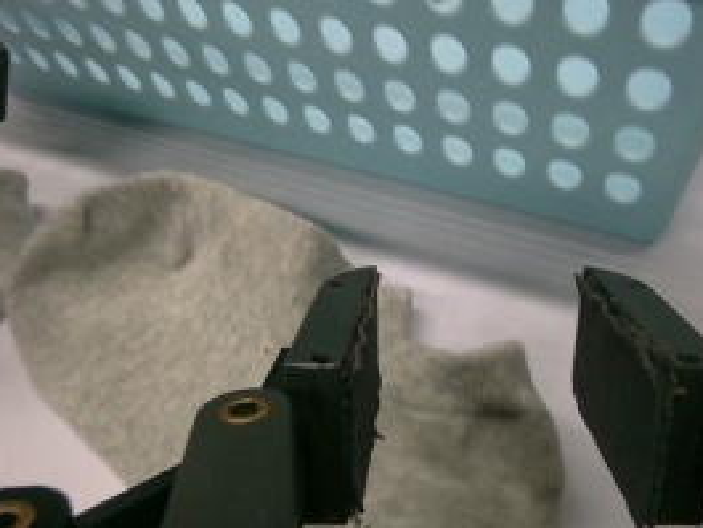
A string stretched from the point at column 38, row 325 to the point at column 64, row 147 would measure 3 inches.
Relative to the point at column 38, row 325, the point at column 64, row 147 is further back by 2 inches.
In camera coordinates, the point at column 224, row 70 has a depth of 7 inches.
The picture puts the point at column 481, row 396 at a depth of 5 inches.
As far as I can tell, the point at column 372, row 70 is 6 inches from the camera.
